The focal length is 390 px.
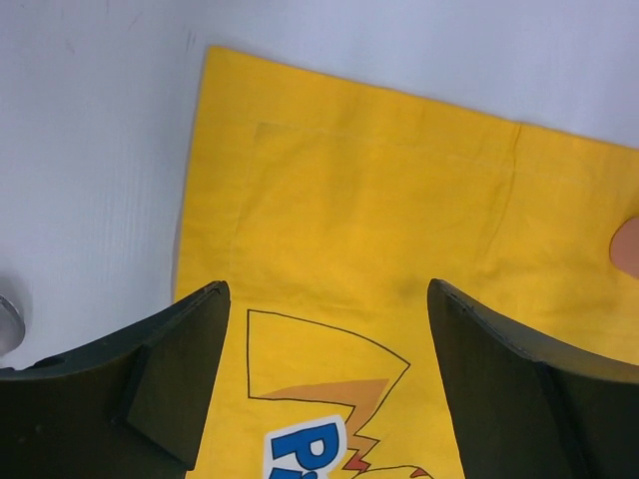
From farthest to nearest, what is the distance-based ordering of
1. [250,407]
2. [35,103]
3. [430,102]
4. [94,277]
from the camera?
[250,407]
[430,102]
[94,277]
[35,103]

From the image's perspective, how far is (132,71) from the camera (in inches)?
10.85

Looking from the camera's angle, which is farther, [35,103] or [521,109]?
[521,109]

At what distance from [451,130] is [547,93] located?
0.325 feet

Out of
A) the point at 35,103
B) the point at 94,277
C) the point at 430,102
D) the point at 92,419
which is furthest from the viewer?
the point at 430,102

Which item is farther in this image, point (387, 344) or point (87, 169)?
point (387, 344)

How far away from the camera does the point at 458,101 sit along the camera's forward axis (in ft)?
1.082

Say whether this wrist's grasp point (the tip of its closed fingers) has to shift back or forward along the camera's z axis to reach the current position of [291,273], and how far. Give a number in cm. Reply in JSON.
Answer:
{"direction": "forward", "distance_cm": 18.3}

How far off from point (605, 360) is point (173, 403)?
9.7 centimetres

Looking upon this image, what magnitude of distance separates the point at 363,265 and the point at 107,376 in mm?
285

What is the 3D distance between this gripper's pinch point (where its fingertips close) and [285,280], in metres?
0.187

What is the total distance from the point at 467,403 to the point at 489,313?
0.025 meters

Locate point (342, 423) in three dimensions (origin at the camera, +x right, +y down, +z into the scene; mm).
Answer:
(18, 180, 380)

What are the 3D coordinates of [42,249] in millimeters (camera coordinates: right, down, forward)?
(-213, 7, 290)

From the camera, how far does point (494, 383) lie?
0.290 feet

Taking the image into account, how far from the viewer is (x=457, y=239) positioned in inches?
14.09

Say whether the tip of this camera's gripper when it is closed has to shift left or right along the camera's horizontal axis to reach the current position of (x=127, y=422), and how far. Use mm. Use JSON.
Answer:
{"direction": "left", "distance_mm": 40}

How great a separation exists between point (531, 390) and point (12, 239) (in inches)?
13.55

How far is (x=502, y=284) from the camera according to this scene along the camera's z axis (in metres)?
0.380

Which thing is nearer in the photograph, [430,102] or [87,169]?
[87,169]

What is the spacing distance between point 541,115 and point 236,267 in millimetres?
303

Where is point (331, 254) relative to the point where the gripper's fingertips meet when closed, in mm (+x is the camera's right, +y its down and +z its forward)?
(5, -6, 187)

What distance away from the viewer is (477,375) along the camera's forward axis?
0.099 m

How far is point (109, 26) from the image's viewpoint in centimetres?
26.7

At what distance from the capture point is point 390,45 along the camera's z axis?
30.8 cm

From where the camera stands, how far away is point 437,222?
0.350 m

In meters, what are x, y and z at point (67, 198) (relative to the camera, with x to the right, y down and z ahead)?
(-0.190, -0.031, 0.286)
